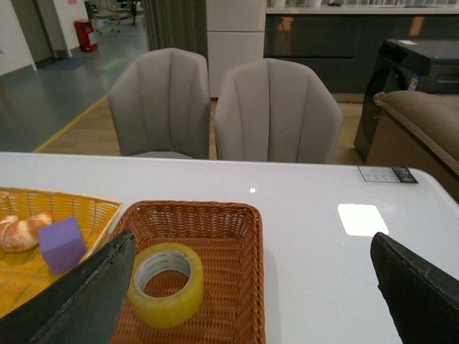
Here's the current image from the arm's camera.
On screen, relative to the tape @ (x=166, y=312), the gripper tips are higher.
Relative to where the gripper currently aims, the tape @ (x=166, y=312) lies 9.0cm to the left and 26.9cm down.
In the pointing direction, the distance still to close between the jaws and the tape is 15.5cm.
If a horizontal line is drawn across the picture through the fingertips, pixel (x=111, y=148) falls above it.
